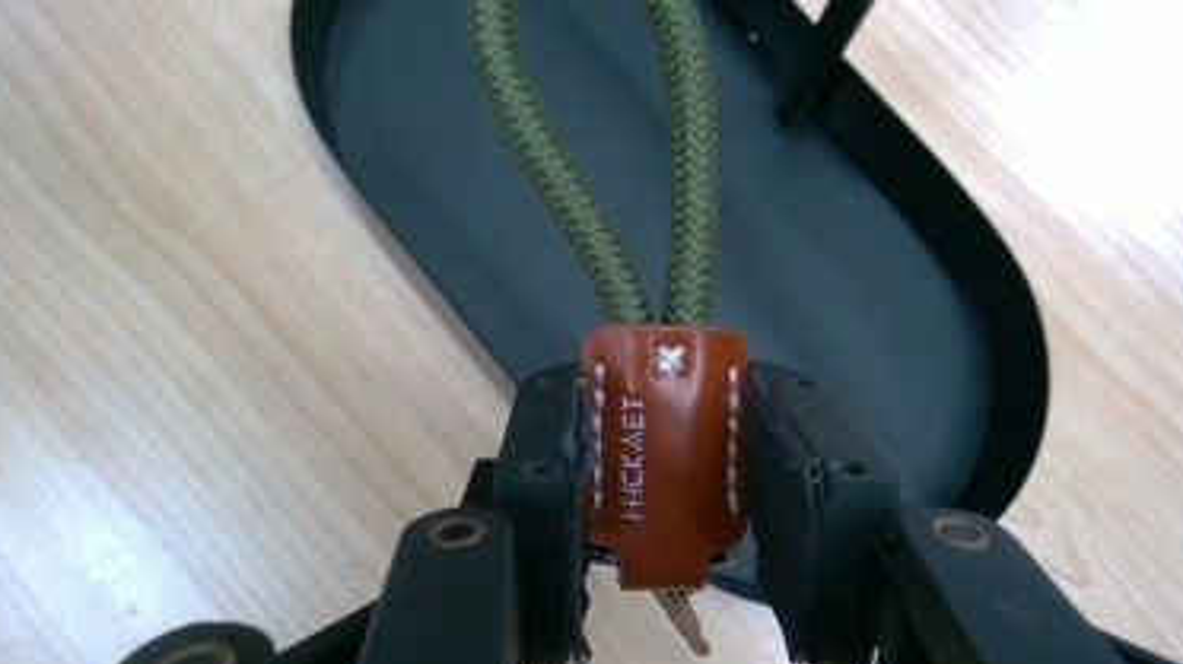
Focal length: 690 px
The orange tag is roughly 1.9 centimeters across.
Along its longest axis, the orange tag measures 3.1 centimeters.
